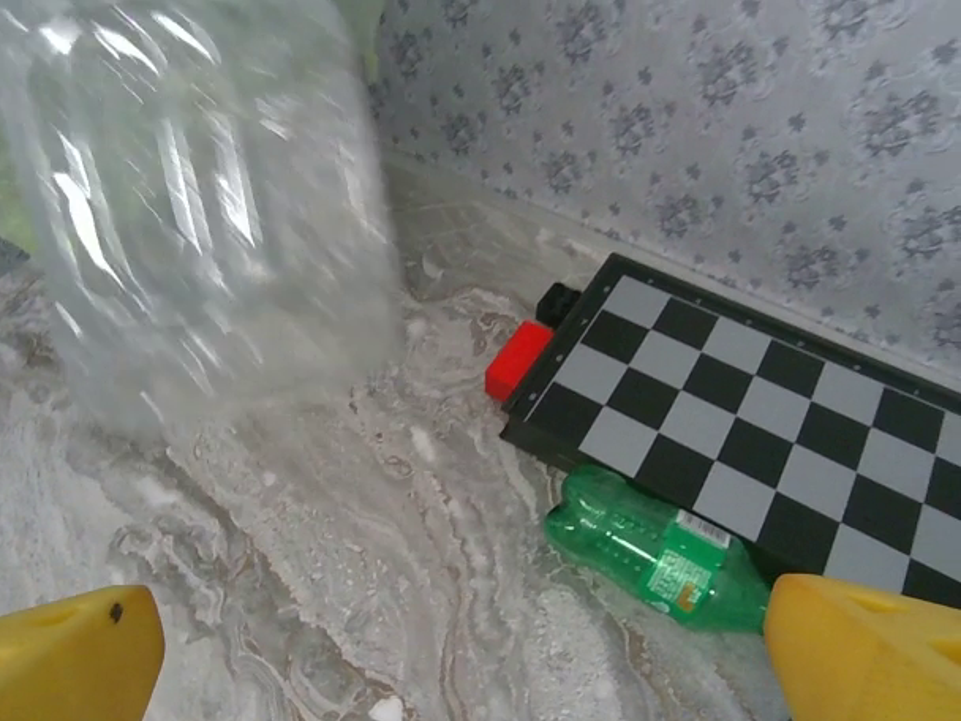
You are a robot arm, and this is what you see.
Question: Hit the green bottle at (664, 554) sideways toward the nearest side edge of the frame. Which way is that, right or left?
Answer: right

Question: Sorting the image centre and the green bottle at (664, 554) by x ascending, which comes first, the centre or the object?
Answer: the centre

